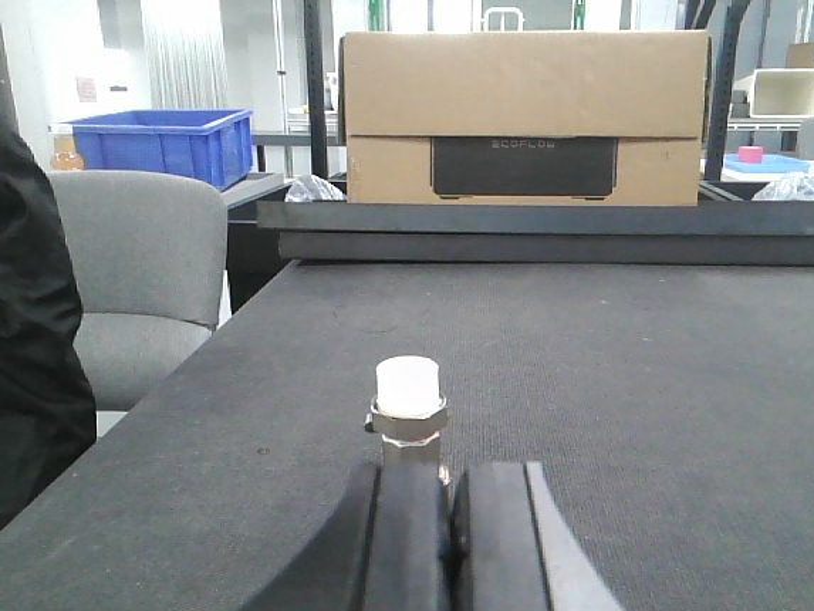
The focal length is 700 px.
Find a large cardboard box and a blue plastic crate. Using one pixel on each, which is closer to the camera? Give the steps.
Large cardboard box: at (526, 85), depth ≈ 85.3 cm
Blue plastic crate: at (156, 142), depth ≈ 136.3 cm
Comparison: 85.3 < 136.3
Answer: large cardboard box
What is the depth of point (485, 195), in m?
0.888
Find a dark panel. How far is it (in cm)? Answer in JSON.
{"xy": [523, 166], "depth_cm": 87.7}
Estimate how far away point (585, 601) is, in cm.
7.7
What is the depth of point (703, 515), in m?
0.402
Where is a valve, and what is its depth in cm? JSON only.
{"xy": [412, 407], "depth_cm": 35.6}
